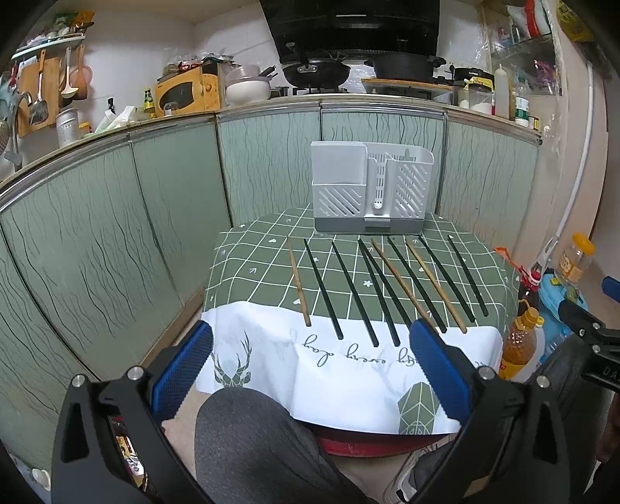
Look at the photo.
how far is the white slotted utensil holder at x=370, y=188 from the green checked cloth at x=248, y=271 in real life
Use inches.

Close to 10.9 in.

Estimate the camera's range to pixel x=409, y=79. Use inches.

About 28.8 in.

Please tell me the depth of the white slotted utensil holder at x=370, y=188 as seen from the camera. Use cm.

43.9 cm or so.

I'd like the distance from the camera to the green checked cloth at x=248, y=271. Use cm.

About 39.7 cm from the camera.

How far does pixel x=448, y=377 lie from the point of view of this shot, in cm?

It's 6.8 cm away.

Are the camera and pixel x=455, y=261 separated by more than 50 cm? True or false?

False.

